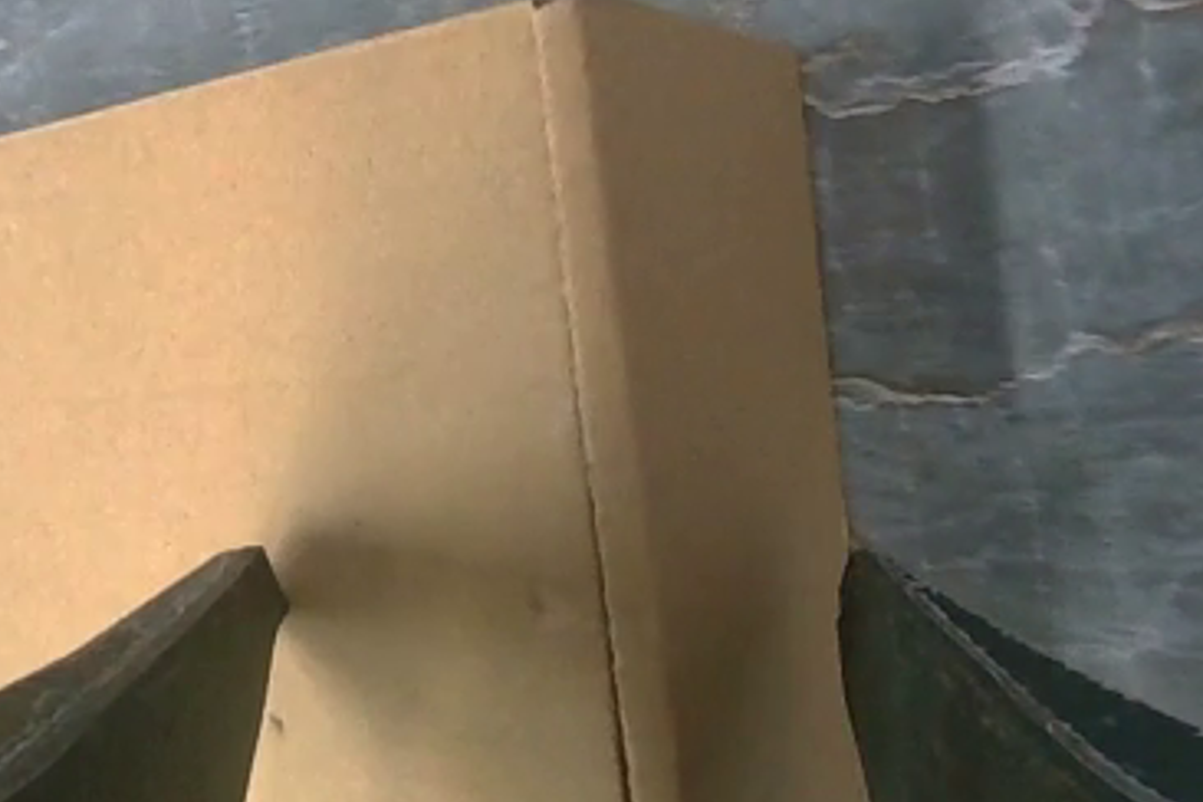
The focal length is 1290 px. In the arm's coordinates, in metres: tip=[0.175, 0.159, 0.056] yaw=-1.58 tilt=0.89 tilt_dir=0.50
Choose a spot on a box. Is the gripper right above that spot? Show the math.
Box: at (435, 313)
Spot straight below the gripper: (556, 576)
Offset right in the picture: about -0.005 m
Offset up in the picture: about 0.031 m
Picture right, in the arm's axes = (cos(yaw), sin(yaw)) = (cos(-1.58), sin(-1.58)) = (-0.009, -1.000)
Picture up, in the arm's axes = (-sin(yaw), cos(yaw)) = (1.000, -0.009)
Move = offset right * picture right + offset up * picture up = -0.005 * (-0.009, -1.000) + 0.031 * (1.000, -0.009) = (0.031, 0.005) m
Target = tip + move = (0.175, 0.159) + (0.031, 0.005) = (0.206, 0.164) m
Length of the move = sqrt(0.031^2 + 0.005^2) = 0.031 m
Lined up (within 0.02 m)? 0.031 >= 0.02, so no
